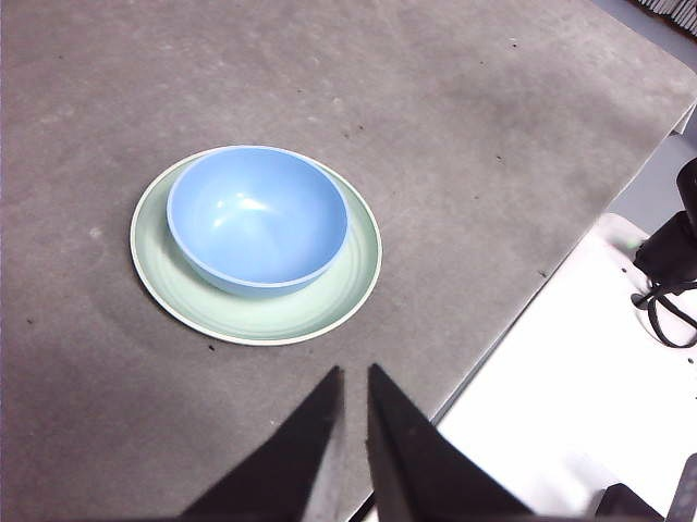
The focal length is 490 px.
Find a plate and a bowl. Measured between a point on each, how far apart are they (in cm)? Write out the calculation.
Plate: pixel (349, 285), depth ≈ 41.7 cm
Bowl: pixel (257, 218), depth ≈ 44.2 cm
Offset in the image plane ≈ 10.1 cm
Depth offset = 44.2 - 41.7 = 2.5 cm
Straight-line distance = sqrt(offset in the image plane^2 + depth offset^2) = sqrt(10.1^2 + 2.5^2) = 10.4 cm
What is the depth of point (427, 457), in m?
0.080
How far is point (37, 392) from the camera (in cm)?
32.2
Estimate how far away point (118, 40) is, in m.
0.532
